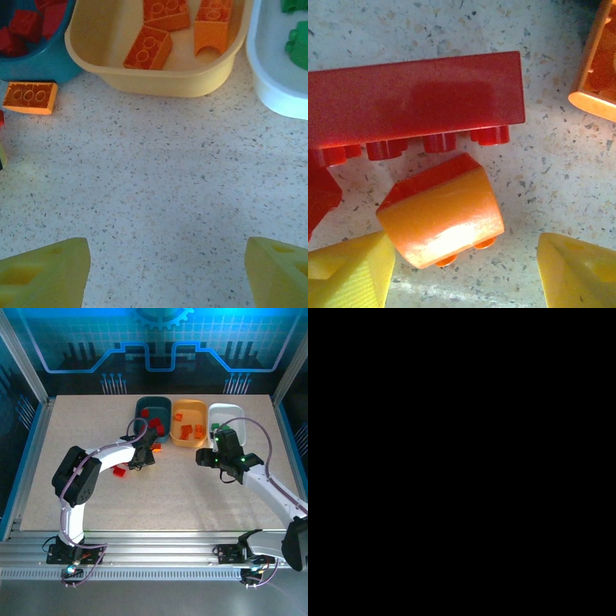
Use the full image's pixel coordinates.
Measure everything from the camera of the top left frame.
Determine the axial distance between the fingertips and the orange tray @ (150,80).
about 15.1 centimeters
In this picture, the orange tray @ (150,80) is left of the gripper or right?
left
